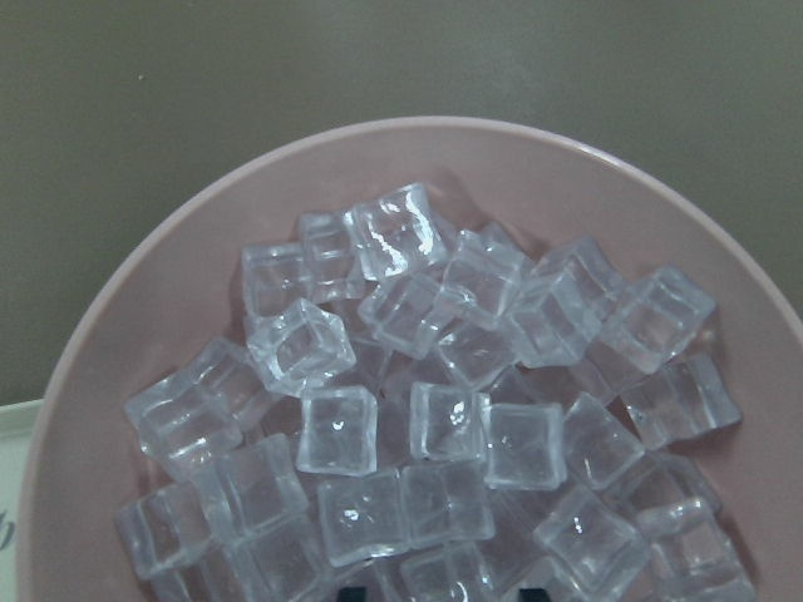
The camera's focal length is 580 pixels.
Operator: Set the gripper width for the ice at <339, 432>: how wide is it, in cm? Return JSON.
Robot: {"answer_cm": 2.2}
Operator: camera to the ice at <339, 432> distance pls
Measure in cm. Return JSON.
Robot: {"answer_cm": 17.4}
